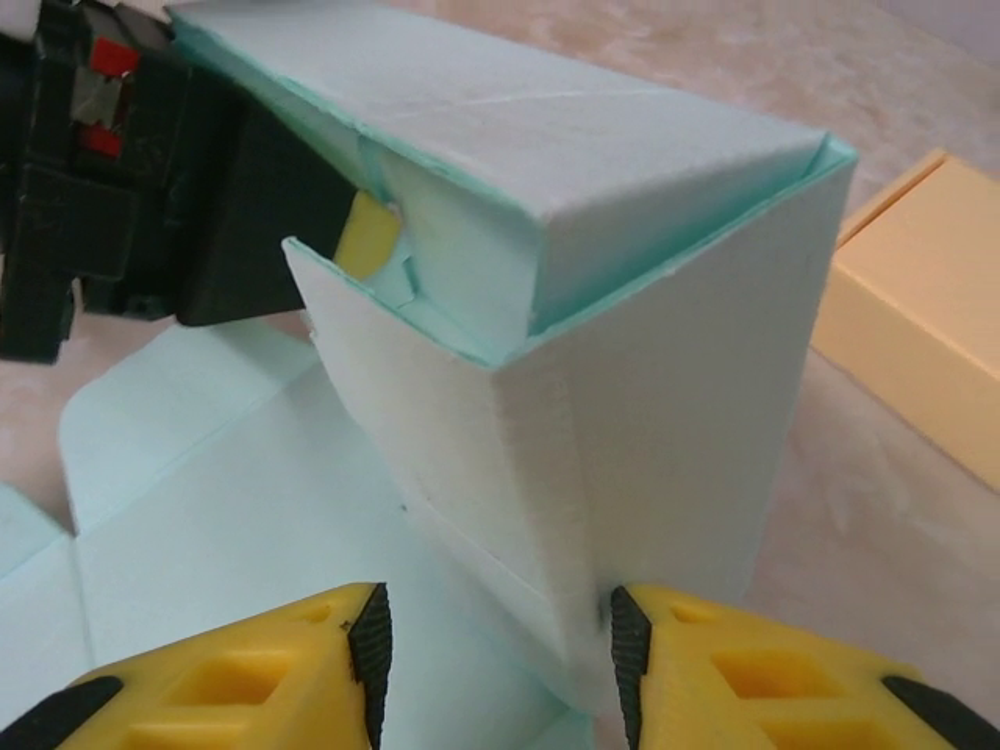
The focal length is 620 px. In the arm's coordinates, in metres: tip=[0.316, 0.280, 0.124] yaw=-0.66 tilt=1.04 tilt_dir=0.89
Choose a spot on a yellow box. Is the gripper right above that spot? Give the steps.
Yellow box: pixel (908, 321)
Spot straight below the gripper: (486, 699)
Offset right in the picture: about 0.153 m
Offset up in the picture: about 0.120 m
Picture right, in the arm's axes = (cos(yaw), sin(yaw)) = (cos(-0.66), sin(-0.66)) = (0.790, -0.613)
Picture up, in the arm's axes = (-sin(yaw), cos(yaw)) = (0.613, 0.790)
Move = offset right * picture right + offset up * picture up = 0.153 * (0.790, -0.613) + 0.120 * (0.613, 0.790) = (0.194, 0.001) m
Goal = tip + move = (0.316, 0.280) + (0.194, 0.001) = (0.510, 0.281) m
Length of the move = sqrt(0.194^2 + 0.001^2) = 0.194 m
Lined up (within 0.02 m)? 0.194 >= 0.02, so no
